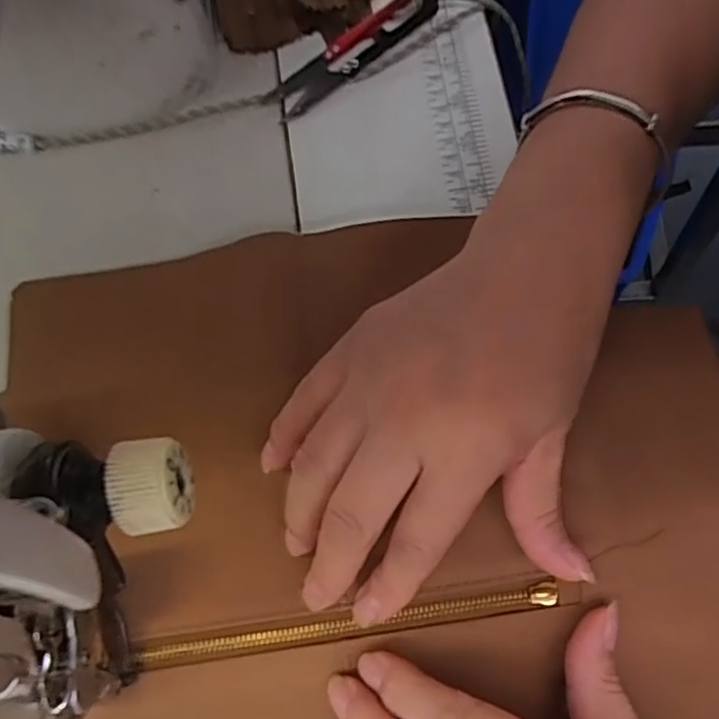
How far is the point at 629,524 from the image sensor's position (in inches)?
9.43

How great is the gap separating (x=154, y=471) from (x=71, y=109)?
0.861 ft

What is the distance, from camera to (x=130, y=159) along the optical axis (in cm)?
34.1

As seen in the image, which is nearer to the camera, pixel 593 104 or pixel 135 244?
pixel 593 104

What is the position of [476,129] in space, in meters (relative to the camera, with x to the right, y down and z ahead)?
(0.059, -0.112, 0.331)

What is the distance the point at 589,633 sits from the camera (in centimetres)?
21.1

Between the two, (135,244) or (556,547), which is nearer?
(556,547)

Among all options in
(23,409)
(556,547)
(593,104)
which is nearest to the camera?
(556,547)

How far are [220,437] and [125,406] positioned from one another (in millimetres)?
45

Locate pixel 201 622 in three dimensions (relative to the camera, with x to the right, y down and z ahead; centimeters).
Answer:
(-6.0, 10.1, 24.2)

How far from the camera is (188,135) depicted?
344 millimetres

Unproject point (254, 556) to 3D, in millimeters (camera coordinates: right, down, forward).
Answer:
(-41, 79, 252)

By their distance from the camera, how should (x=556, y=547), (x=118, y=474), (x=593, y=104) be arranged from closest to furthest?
1. (x=118, y=474)
2. (x=556, y=547)
3. (x=593, y=104)

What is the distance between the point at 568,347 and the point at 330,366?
0.084 m

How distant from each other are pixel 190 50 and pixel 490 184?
0.158 metres

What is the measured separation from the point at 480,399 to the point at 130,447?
0.336 ft

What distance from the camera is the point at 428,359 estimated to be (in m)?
0.209

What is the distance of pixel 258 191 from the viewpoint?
0.325 meters

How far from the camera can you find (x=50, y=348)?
30.0 centimetres

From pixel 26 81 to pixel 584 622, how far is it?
1.096 ft

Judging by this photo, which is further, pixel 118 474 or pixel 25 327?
pixel 25 327

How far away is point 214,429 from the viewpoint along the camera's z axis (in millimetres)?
275

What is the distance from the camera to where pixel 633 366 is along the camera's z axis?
269 mm
